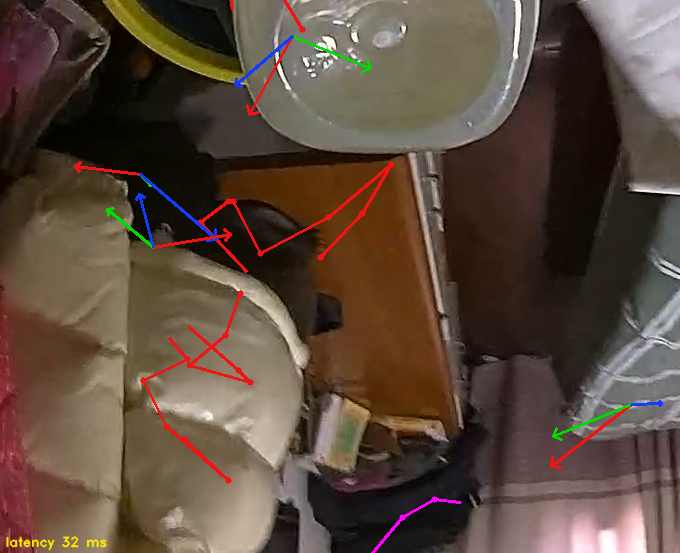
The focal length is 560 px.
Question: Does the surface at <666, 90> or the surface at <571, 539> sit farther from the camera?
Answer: The surface at <571, 539>.

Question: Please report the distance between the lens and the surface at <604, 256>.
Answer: Approximately 132 cm.

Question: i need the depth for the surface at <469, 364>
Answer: Approximately 285 cm.

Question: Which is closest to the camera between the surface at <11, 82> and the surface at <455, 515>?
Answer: The surface at <11, 82>.

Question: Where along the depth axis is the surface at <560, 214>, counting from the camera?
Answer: Approximately 180 cm.

